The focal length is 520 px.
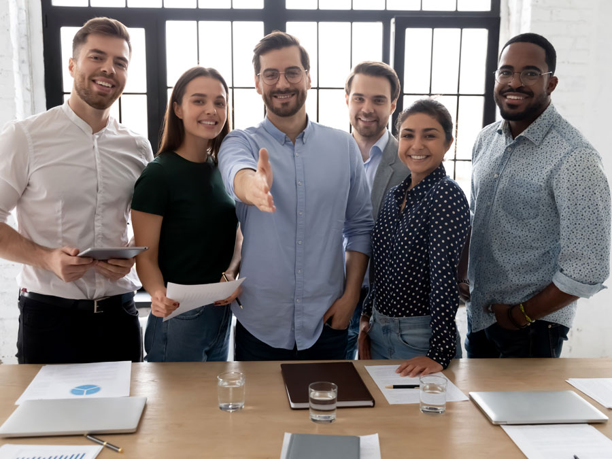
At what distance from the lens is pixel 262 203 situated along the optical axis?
1474 millimetres

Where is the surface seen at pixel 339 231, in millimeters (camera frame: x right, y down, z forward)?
(128, 8, 1956)

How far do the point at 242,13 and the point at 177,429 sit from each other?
10.9 feet

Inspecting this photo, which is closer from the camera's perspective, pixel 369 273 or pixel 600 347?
pixel 369 273

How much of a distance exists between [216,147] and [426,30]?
251cm

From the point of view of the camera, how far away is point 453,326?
165cm

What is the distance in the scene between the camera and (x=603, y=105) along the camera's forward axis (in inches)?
143

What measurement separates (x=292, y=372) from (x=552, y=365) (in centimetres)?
88

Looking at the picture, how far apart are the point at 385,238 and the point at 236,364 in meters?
0.68

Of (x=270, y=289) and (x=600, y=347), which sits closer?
(x=270, y=289)

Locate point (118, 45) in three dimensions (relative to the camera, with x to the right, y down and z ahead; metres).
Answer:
(-0.74, -0.72, 2.03)

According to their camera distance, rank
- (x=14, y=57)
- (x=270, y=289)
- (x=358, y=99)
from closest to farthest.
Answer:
(x=270, y=289)
(x=358, y=99)
(x=14, y=57)

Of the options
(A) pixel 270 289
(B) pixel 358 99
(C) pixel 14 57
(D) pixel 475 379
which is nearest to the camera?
(D) pixel 475 379

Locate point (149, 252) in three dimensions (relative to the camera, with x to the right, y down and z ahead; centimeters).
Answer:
(-56, 8, 184)

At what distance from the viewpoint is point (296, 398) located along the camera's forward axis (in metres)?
1.40

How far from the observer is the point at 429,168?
5.93 feet

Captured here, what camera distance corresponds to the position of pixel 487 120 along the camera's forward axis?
4.05 meters

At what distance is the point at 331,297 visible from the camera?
1.94 meters

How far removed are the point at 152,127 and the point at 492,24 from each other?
2.69 meters

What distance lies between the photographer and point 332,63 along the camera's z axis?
13.1ft

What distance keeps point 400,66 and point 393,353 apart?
274 cm

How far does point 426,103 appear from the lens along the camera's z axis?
1839 mm

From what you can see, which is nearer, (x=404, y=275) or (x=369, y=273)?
(x=404, y=275)
